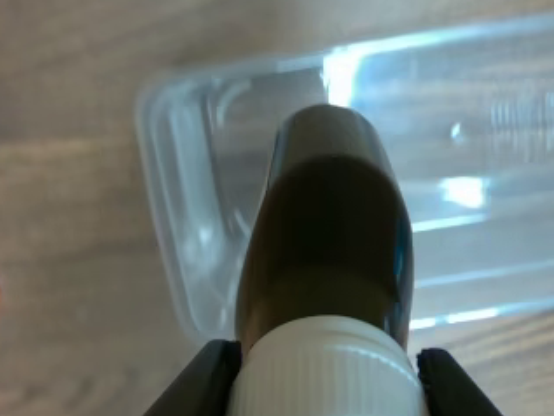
When you look at this photo, can you tell me which of the two, pixel (533, 380) or pixel (360, 259), is positioned farther away from the camera that took it?
=> pixel (533, 380)
Let me check the distance from pixel (21, 346) to pixel (533, 380). I need it in m. Number only.
=> 0.339
For this image, determine the depth of pixel (46, 336). I need it in m. Number only.
=> 0.380
I want to know how far pixel (154, 305) is from the camera. I need it in m. Number only.
=> 0.372
